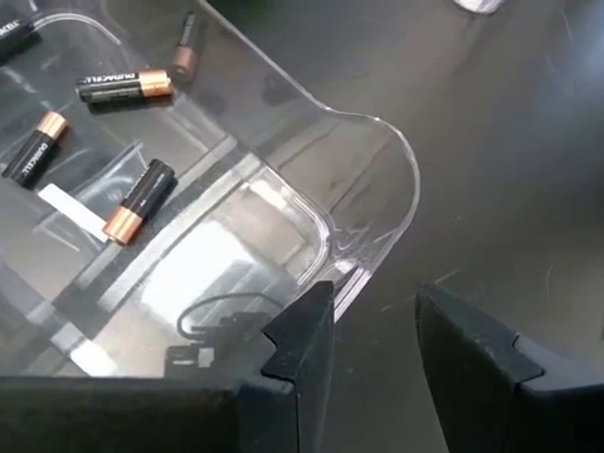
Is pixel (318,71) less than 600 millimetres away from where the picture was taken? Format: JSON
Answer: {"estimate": true}
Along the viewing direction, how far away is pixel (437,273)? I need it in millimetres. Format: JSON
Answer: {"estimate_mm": 254}
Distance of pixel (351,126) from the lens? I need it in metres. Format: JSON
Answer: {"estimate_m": 0.271}
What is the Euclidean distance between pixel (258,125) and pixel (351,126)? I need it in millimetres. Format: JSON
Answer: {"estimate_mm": 61}
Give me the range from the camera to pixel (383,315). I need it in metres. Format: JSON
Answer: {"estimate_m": 0.242}
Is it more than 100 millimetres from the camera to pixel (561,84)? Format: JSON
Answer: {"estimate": true}
